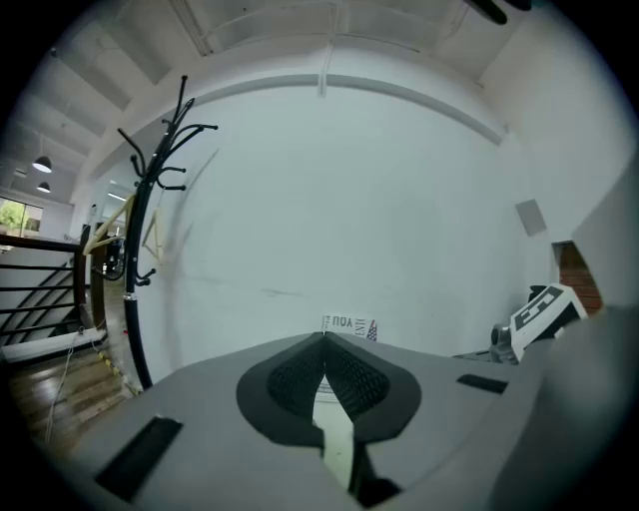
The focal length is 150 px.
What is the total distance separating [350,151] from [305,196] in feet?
0.875

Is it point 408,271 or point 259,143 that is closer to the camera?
point 408,271

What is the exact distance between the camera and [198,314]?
18.64 inches

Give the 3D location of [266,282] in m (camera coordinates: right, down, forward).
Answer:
(-0.186, 0.087, 0.481)

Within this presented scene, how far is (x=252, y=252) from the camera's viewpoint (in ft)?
1.611

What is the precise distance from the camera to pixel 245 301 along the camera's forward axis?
47.7cm

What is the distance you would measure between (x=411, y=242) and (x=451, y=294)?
0.273 metres

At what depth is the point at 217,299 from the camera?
18.82 inches

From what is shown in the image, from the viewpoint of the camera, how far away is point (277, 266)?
19.11 inches

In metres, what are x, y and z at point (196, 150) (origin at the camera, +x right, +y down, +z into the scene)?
(-0.640, -0.544, 0.539)

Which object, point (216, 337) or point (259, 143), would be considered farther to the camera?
point (259, 143)

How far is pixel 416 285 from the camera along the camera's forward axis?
476 mm

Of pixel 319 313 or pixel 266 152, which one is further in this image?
pixel 266 152

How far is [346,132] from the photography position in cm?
52.5

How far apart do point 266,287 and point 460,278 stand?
739mm

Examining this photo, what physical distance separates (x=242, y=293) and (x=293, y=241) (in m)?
0.256

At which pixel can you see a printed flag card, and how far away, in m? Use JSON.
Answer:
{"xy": [348, 325], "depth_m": 0.428}

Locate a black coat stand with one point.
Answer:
[142, 200]

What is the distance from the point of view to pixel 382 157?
20.23 inches
